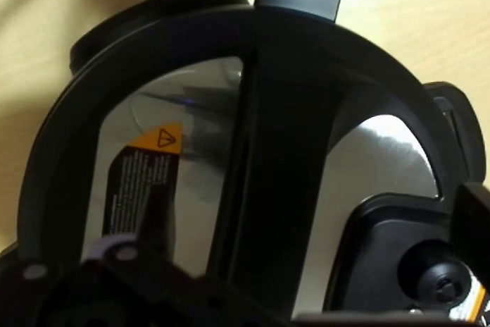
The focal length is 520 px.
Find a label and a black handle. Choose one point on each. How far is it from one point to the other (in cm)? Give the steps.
Label: pixel (143, 170), depth ~ 26.5 cm
Black handle: pixel (446, 94), depth ~ 26.6 cm
Gap across the image ~ 16.1 cm
Depth gap = 26.6 - 26.5 = 0.1 cm
Straight-line distance = sqrt(gap across the image**2 + depth gap**2) = sqrt(16.1**2 + 0.1**2) = 16.1 cm
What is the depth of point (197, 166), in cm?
25.9
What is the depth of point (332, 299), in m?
0.257
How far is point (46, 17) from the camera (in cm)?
50.6
